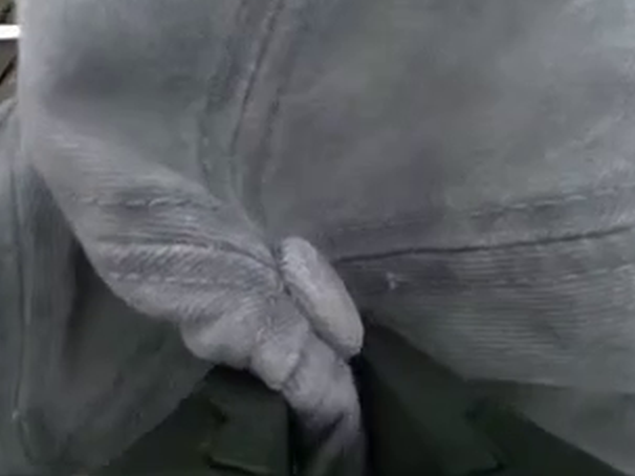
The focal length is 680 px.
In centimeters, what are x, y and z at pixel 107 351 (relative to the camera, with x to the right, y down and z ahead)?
(-3.1, 1.7, 9.8)

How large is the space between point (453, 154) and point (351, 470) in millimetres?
41

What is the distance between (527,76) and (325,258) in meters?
0.034

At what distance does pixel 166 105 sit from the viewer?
81mm

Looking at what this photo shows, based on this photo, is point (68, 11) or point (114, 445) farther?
point (114, 445)

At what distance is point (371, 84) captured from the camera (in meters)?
0.084

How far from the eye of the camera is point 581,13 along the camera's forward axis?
0.264 feet

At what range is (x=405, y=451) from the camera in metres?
0.074

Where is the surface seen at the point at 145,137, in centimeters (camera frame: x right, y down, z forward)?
(-2.1, -1.2, 8.2)

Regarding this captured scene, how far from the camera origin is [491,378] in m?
0.098

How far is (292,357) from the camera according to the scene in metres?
0.081

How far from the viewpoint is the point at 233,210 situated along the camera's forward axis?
0.087 metres

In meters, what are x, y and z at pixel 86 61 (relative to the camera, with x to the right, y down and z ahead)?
(-0.027, -0.021, 0.076)

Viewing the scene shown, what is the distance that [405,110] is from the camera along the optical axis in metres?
0.086

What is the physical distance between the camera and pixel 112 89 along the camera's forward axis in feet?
0.258

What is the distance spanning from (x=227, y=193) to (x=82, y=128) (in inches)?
0.78

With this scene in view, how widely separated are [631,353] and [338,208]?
4.2cm

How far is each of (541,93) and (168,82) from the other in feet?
0.147

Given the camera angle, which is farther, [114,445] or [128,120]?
[114,445]

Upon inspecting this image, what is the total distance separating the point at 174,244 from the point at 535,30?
0.163ft
